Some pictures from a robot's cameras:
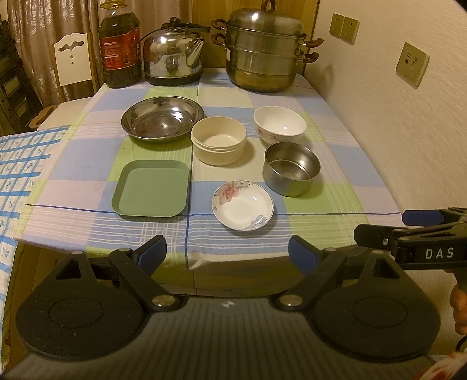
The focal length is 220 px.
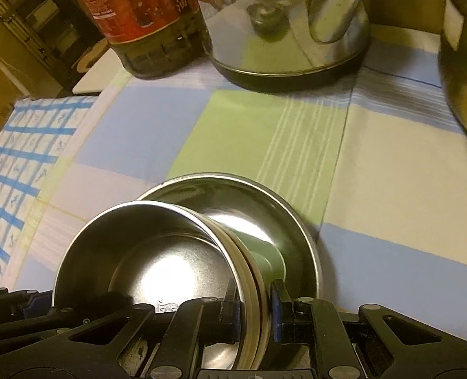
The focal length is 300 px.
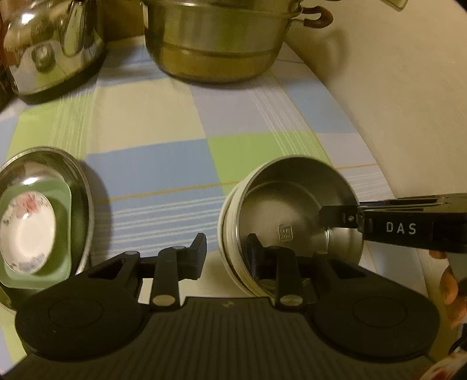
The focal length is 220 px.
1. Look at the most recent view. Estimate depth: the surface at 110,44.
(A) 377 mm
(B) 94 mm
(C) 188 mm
A
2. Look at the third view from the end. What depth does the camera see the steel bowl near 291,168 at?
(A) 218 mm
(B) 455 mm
B
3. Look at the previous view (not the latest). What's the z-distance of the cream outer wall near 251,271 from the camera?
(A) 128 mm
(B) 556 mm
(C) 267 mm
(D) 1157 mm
A
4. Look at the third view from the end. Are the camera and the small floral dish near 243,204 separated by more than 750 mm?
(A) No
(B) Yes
A
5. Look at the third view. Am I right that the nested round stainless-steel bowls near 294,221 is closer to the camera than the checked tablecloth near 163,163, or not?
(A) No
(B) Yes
B
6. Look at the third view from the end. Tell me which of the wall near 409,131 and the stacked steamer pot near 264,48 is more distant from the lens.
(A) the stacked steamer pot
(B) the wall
A
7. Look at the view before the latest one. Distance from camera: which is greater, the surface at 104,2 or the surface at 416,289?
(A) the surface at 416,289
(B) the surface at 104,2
B
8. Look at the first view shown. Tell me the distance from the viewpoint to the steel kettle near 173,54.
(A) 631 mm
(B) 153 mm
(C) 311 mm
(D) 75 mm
A
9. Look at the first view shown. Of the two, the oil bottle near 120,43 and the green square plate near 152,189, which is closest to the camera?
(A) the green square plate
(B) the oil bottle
A
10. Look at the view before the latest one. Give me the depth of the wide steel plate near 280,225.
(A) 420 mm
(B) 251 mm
B
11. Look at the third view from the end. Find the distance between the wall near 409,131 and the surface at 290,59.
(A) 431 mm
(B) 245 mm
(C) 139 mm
A
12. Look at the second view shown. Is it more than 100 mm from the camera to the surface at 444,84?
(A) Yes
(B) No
A
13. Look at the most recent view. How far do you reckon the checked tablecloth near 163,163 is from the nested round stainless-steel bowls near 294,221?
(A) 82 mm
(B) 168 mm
B
